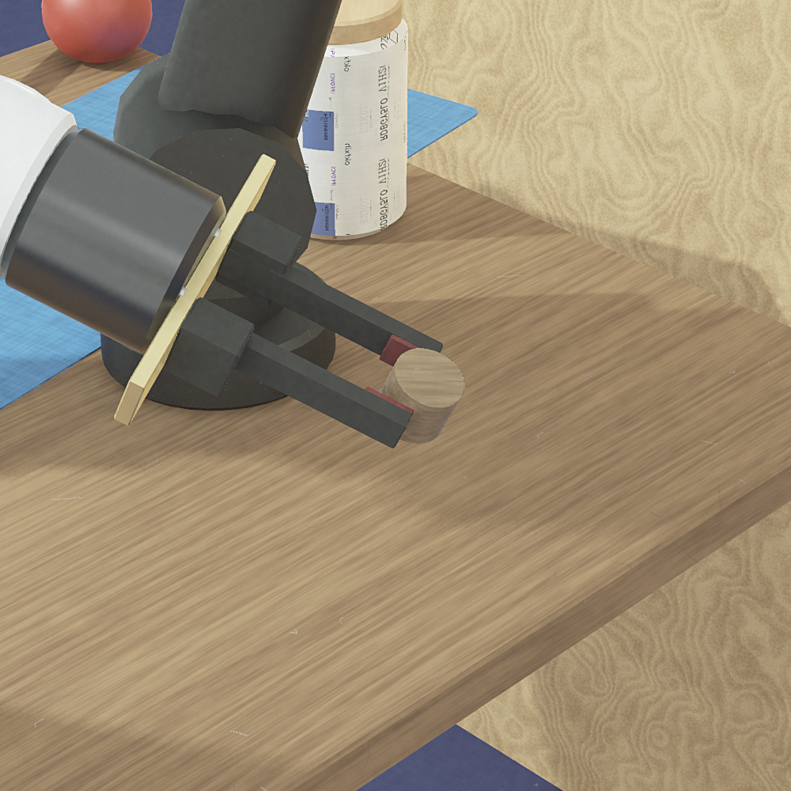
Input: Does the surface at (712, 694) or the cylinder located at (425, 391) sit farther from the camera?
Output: The surface at (712, 694).
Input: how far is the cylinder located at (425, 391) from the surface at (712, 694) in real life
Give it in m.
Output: 1.19 m.
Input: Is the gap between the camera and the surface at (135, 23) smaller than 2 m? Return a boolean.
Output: True
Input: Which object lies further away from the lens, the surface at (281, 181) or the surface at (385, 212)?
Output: The surface at (385, 212).
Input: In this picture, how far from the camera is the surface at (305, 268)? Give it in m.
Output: 1.32 m.
